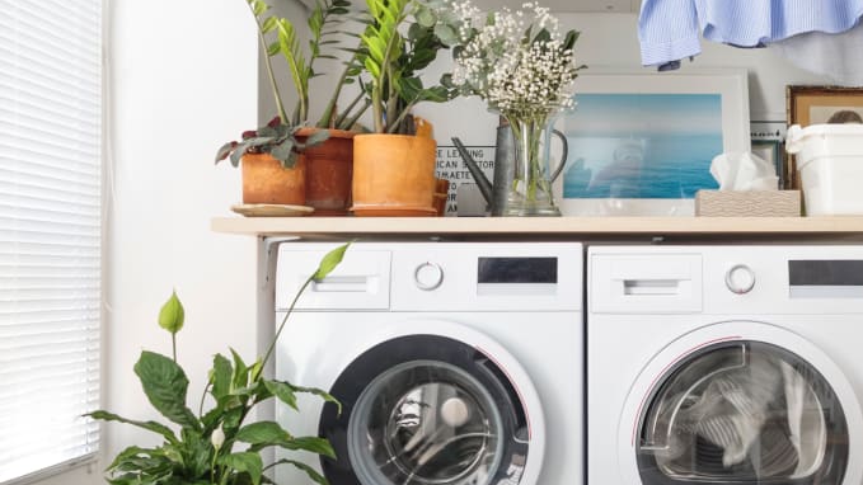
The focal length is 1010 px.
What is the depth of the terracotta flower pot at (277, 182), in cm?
220.9
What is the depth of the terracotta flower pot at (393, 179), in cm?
223.8
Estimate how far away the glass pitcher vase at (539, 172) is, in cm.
234.6
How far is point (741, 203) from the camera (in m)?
2.21
